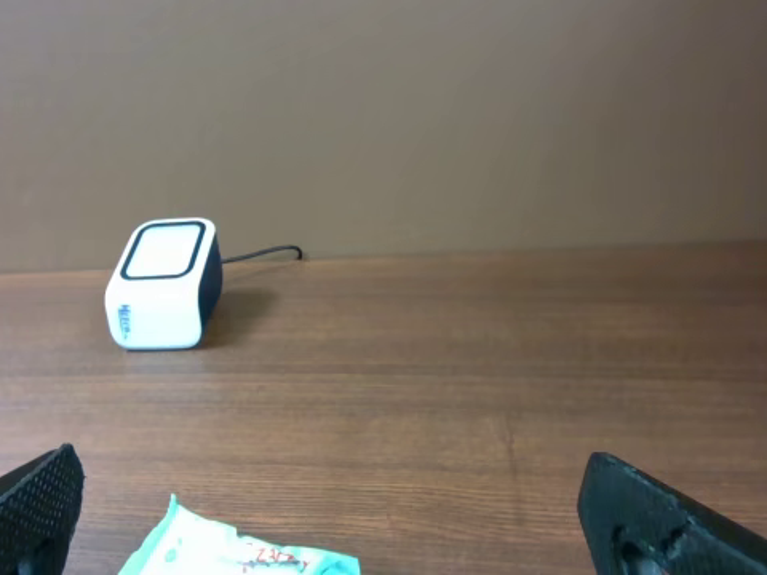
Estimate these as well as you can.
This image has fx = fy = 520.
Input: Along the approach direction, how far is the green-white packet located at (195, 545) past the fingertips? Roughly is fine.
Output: Looks like 0.11 meters.
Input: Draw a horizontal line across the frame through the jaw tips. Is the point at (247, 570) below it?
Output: Yes.
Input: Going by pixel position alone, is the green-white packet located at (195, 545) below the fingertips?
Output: Yes.
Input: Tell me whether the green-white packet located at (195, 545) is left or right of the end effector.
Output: Left, that's it.
